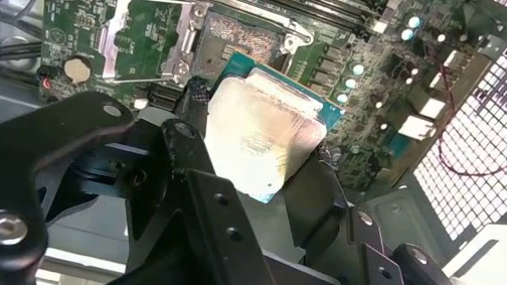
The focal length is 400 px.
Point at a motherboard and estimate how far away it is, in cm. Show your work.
Position in the image: (346, 3)
Endpoints: (42, 54), (470, 54)
Size in the image = 470 − 42 = 428 px
Physical size ≈ 32.1 cm
Distance from the camera = focal length × physical size / size in the image = 400 × 32.1 / 428 = 30.0 cm
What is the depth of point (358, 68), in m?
0.30
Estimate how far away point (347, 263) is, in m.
0.10
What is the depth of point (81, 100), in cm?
10.0
